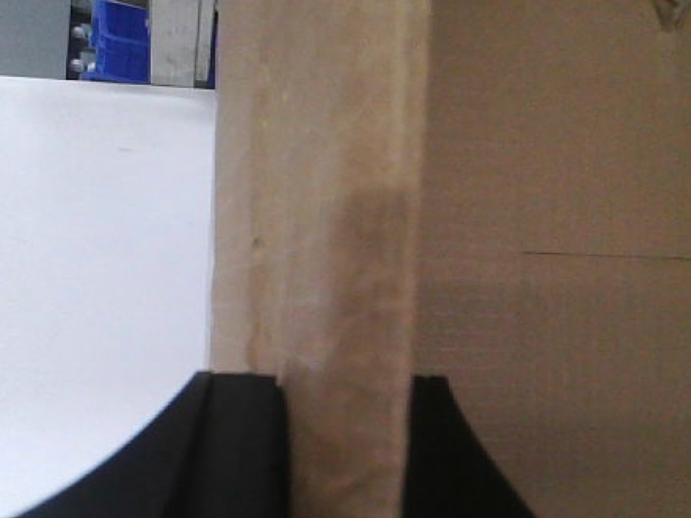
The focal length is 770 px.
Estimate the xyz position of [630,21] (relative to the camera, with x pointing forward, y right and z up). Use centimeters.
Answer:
(37.2, 13.2, 11.1)

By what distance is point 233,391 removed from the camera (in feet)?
0.350

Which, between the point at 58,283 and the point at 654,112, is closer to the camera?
the point at 654,112

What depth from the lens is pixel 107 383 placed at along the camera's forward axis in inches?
21.62

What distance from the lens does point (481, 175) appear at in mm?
351

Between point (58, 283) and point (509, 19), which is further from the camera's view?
point (58, 283)

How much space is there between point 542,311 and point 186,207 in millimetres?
448

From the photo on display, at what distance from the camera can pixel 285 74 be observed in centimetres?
12.4

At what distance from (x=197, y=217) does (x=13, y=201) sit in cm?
16.1

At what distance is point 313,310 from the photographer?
95mm

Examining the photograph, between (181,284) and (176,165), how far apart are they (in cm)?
17.9

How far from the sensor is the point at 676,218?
0.376 metres

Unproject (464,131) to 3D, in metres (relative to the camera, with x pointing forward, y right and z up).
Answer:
(0.349, 0.052, 0.057)

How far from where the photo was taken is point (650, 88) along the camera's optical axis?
375 millimetres

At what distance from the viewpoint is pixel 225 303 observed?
219mm

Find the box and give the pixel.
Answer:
(322,146)

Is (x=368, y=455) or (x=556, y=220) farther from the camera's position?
(x=556, y=220)

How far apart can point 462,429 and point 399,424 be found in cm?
2.9
